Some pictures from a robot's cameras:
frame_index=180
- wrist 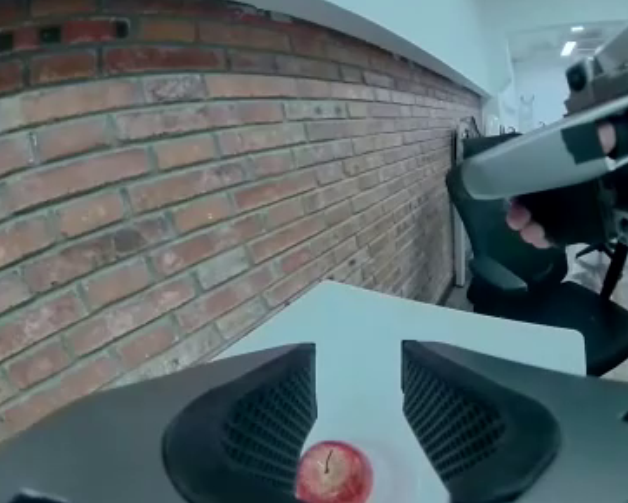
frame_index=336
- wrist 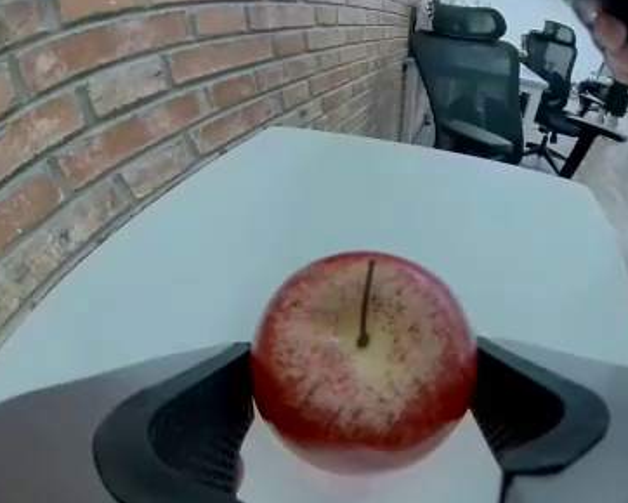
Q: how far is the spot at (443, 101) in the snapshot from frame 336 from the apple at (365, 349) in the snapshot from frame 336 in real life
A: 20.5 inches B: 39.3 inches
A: B
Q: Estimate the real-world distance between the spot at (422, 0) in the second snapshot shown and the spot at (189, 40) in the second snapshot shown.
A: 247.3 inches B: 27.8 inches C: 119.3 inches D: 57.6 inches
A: D
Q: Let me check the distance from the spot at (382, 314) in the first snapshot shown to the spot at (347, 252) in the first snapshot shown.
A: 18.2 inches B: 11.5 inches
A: B
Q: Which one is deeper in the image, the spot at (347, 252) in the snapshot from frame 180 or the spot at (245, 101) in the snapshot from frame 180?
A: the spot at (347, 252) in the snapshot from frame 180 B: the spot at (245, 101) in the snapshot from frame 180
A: A
